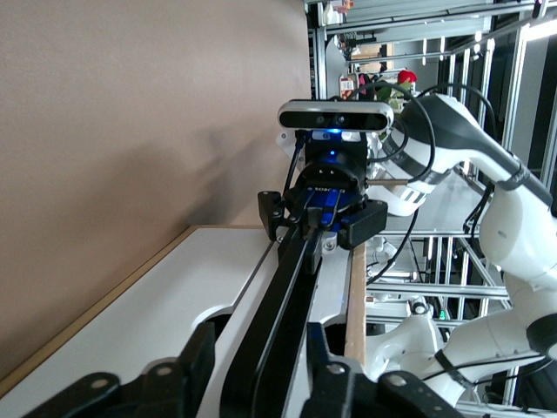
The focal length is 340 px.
3D dist the bar near 291,279 to point 163,296 ... 12.3 cm
the bar near 291,279 camera distance ... 22.2 cm
deeper of point 86,106 and point 192,92 ... Point 192,92
farther from viewpoint point 163,296 vs point 523,317 ... Point 523,317
